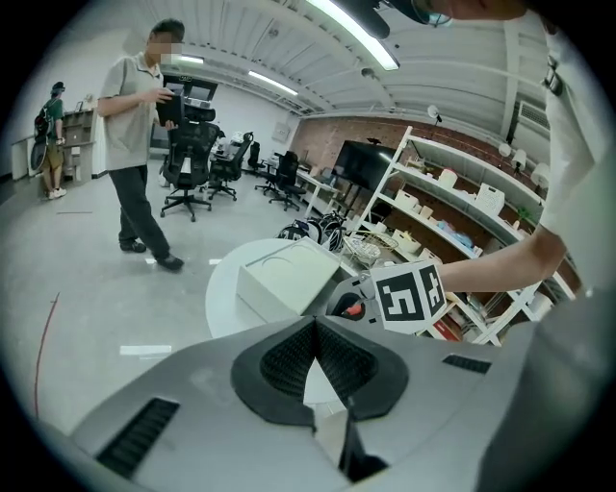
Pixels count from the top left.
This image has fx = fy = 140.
(1) Depth ordering question: the point at column 210, row 259 in front of the point at column 228, row 171 relative to the camera?
(A) Yes
(B) No
Solution: A
(2) Less than 6 ft between the lens and the point at column 240, row 187?
(A) No
(B) Yes
Solution: A
(3) depth of the point at column 217, row 179
(A) 3.7 ft
(B) 6.7 ft
(C) 2.1 ft
Solution: B
(4) Give me the range from the camera to the point at column 297, row 216.
(A) 4.8 ft
(B) 8.7 ft
Solution: B
(5) Work out how far the point at column 210, row 259 is from the point at column 217, row 179.
(A) 5.6 ft
(B) 2.6 ft
(C) 11.9 ft
Solution: A
(6) If I'm looking through this camera, how far away is the point at column 218, row 173?
(A) 12.4 ft
(B) 6.0 ft
(C) 2.9 ft
Solution: B
(7) Length of the straight line joining the point at column 218, row 173 and the point at column 297, row 216?
(A) 3.0 ft
(B) 1.1 ft
(C) 1.8 ft
(D) 4.9 ft
Solution: D
(8) How far is the point at column 228, row 171 located from the point at column 437, row 193?
(A) 9.4 ft
(B) 2.7 ft
(C) 5.1 ft
(D) 1.4 ft
Solution: A
